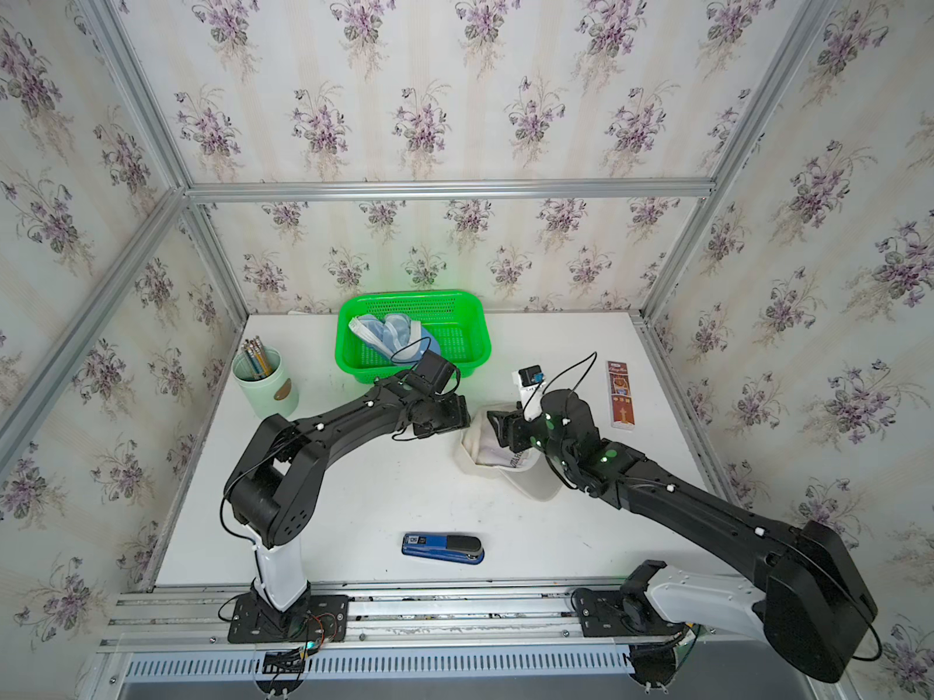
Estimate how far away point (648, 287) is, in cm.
121.8
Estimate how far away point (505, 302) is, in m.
1.24
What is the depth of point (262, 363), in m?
0.93
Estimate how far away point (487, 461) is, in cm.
90.1
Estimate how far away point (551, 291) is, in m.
1.22
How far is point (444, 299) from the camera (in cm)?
115.8
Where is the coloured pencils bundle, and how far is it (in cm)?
(258, 360), 92.2 cm
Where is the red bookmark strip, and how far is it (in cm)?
(621, 405), 102.2 cm
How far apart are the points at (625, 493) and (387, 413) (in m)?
0.34
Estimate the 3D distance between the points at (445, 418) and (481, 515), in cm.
22.7
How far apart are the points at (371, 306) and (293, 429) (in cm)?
67.5
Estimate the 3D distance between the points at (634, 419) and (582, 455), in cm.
45.7
